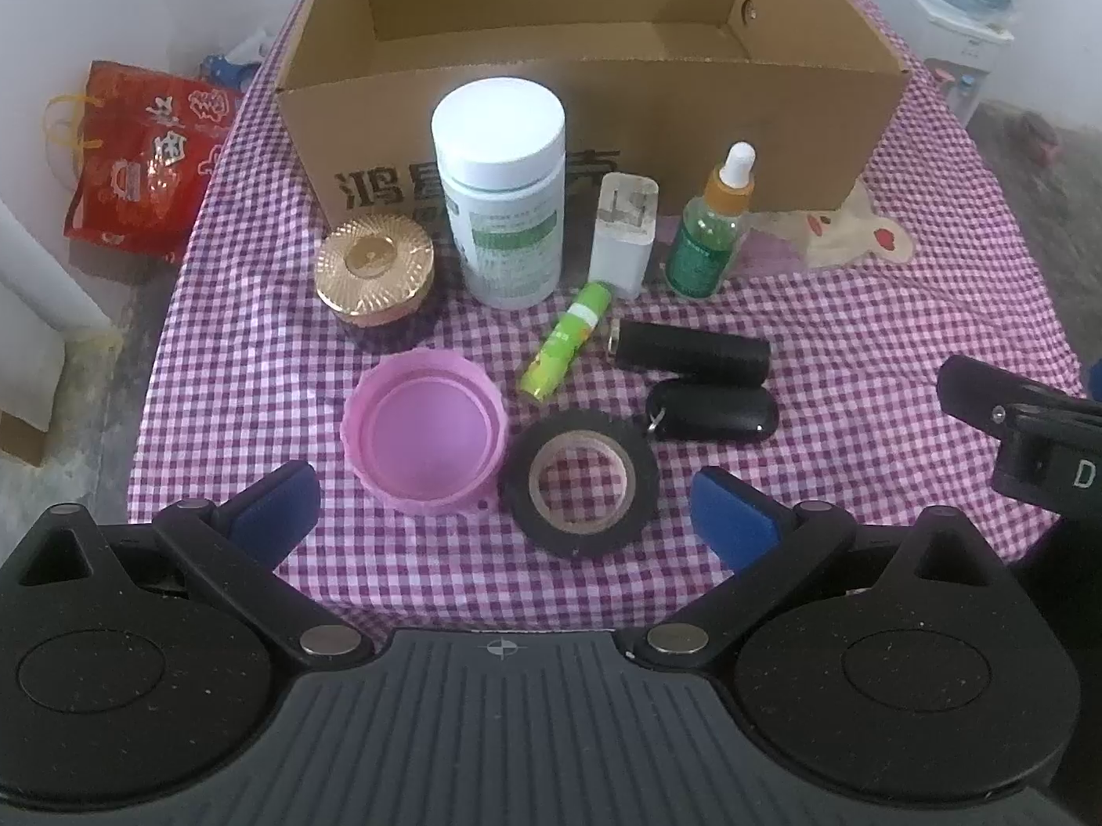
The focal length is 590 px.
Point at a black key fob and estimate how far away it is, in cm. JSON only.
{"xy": [715, 413], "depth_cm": 27.0}
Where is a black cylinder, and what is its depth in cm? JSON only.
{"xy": [691, 349], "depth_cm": 28.1}
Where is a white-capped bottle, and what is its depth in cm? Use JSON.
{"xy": [504, 192], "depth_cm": 23.8}
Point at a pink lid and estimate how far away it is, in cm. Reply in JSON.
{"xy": [425, 435], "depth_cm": 28.5}
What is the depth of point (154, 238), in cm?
64.1
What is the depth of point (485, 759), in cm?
4.3
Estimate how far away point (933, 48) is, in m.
0.72
